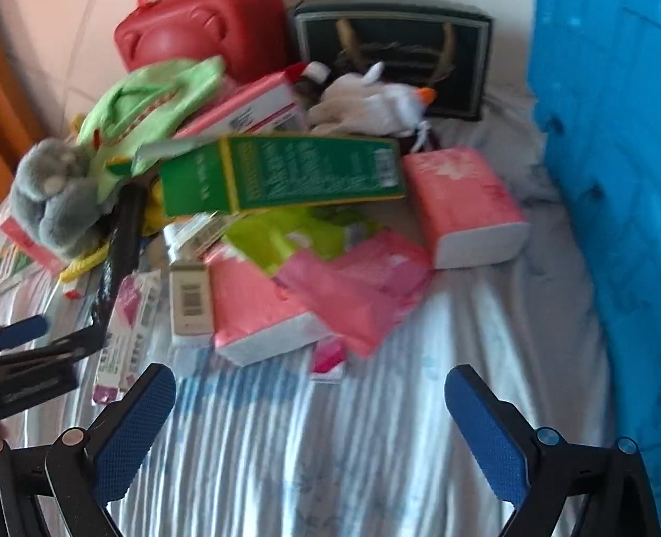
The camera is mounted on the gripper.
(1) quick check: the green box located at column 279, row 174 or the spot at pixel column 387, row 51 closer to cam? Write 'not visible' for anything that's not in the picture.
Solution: The green box located at column 279, row 174.
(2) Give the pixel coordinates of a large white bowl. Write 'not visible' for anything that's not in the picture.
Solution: not visible
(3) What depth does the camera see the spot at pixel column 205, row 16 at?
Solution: 294 mm.
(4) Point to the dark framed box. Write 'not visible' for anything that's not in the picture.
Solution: column 396, row 46
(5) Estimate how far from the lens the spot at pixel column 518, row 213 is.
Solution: 228 mm.
